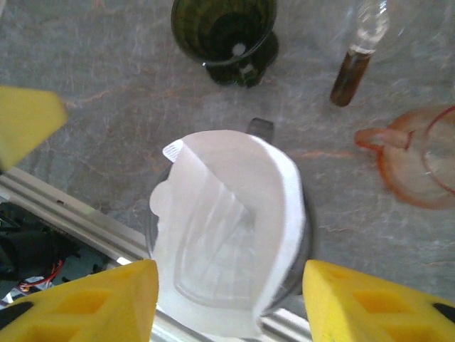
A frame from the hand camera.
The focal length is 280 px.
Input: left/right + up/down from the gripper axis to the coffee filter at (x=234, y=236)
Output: It's 0.1 in to the right and 2.6 in down in the gripper's frame.
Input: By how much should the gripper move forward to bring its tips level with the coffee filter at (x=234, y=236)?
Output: The coffee filter at (x=234, y=236) is 3.9 in ahead.
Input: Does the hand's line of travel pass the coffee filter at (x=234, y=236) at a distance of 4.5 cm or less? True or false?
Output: False
